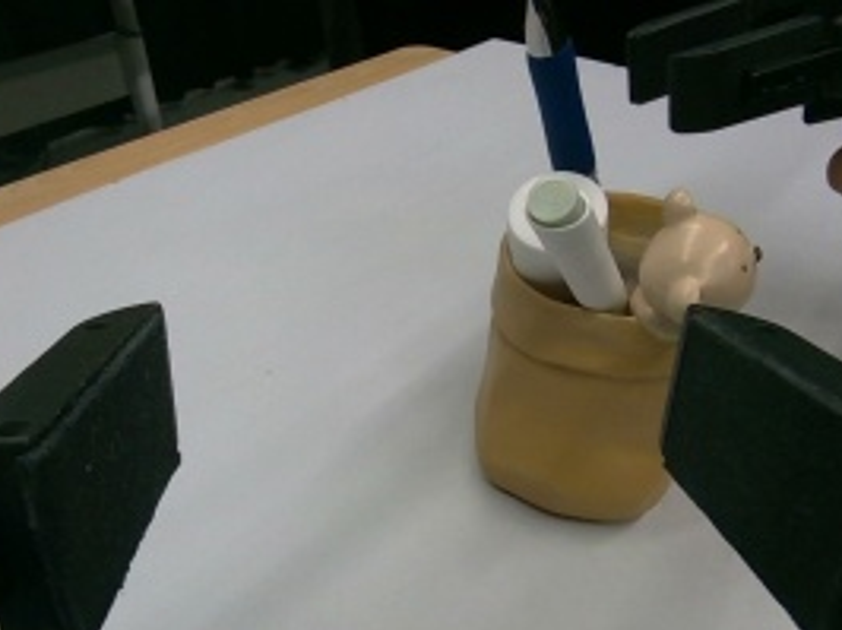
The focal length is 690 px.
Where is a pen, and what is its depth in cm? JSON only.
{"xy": [561, 109], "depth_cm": 17.7}
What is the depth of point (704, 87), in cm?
19.9
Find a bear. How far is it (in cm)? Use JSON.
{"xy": [697, 270], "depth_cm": 16.0}
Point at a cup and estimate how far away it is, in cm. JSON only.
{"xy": [561, 413], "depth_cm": 20.0}
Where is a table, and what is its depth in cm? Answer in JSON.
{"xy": [302, 318], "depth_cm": 31.5}
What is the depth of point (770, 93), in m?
0.198
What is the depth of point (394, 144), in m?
0.460
